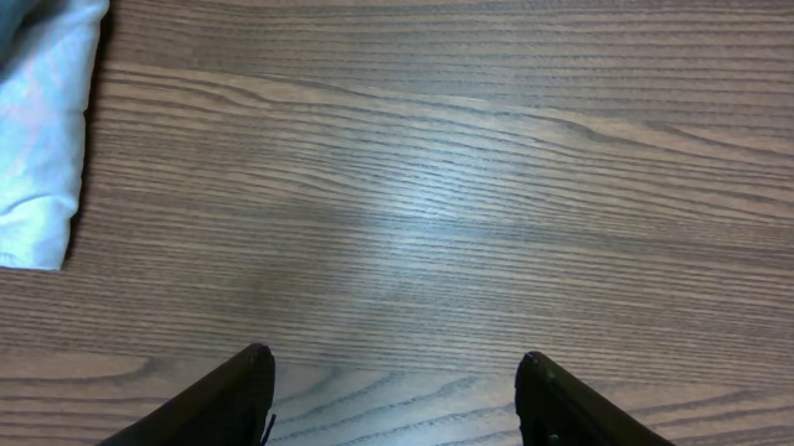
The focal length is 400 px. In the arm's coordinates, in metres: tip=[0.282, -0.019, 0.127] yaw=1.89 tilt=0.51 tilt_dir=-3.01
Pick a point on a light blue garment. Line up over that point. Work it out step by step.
Light blue garment: at (47, 61)
Where the gripper would land: (371, 293)
Offset right in the picture ≈ -0.151 m
Offset up in the picture ≈ 0.111 m
Picture right, in the arm's axes = (cos(yaw), sin(yaw)) = (cos(1.89), sin(1.89)) = (-0.314, 0.949)
Picture up, in the arm's axes = (-sin(yaw), cos(yaw)) = (-0.949, -0.314)
Move = offset right · picture right + offset up · picture up = -0.151 · (-0.314, 0.949) + 0.111 · (-0.949, -0.314) = (-0.058, -0.178) m
Goal = tip + move = (0.282, -0.019) + (-0.058, -0.178) = (0.224, -0.197) m
Length of the move = √((-0.058)² + (-0.178)²) = 0.187 m
Lined up already (within 0.02 m)? 0.187 ≥ 0.02, so no
